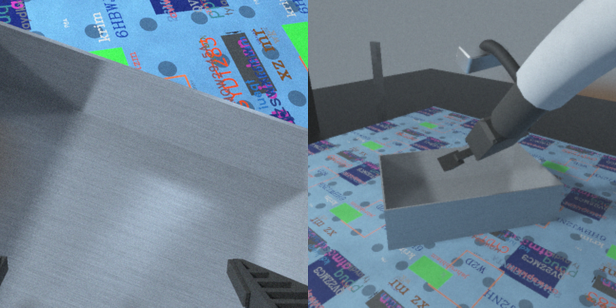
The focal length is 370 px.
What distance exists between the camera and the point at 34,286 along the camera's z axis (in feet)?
0.729

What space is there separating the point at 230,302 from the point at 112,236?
0.284 feet

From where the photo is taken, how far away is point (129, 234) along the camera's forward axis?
0.823 ft

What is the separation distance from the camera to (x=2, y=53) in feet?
0.814

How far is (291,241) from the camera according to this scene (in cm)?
27.7

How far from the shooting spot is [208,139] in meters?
0.272

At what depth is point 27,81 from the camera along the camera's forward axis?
10.57 inches

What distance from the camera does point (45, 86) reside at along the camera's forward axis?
0.882 feet

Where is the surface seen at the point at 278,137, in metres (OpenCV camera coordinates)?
(0.079, -0.011, 0.250)

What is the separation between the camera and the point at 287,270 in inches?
10.49

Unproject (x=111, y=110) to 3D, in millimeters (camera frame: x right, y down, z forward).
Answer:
(-32, -33, 272)

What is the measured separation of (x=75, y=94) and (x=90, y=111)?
0.020m

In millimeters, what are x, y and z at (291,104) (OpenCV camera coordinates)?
(118, -43, 339)

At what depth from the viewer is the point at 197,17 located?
0.364 metres
